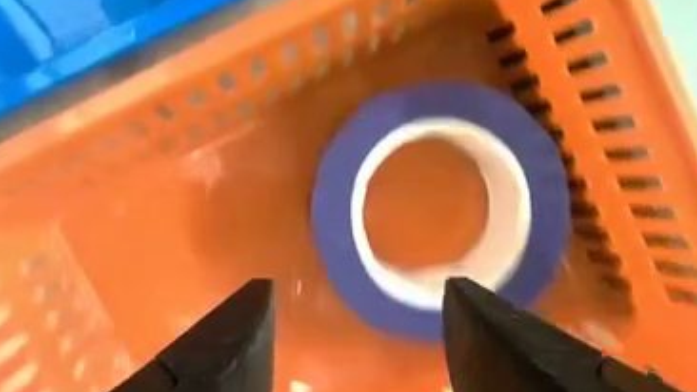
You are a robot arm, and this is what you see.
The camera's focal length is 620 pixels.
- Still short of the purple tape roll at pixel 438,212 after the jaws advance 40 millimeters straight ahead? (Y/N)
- Y.
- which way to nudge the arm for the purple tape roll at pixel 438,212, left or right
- Right, judging by the image.
